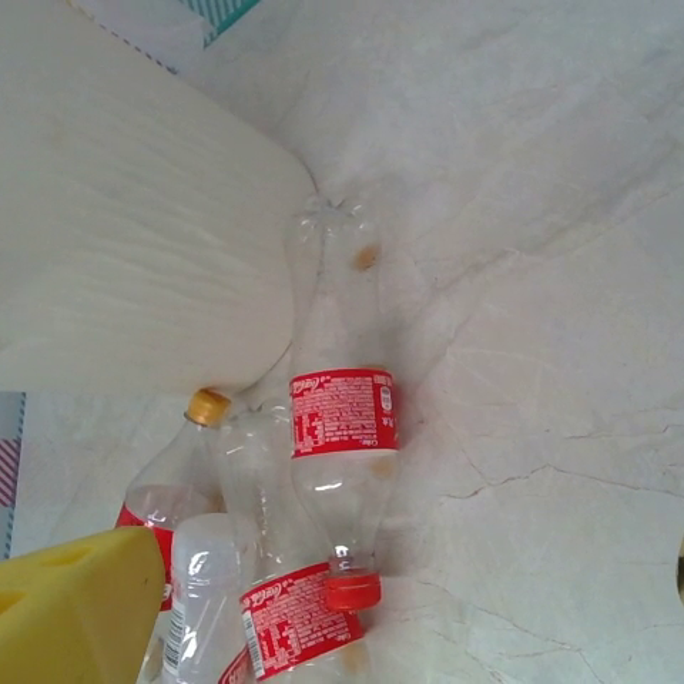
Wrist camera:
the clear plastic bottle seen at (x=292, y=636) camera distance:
29.8 cm
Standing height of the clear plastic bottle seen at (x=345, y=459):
6.1 cm
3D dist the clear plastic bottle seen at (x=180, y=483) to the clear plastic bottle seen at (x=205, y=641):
12.0 cm
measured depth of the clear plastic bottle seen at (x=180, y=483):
42.0 cm
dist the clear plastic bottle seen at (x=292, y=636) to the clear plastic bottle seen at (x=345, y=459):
9.8 cm
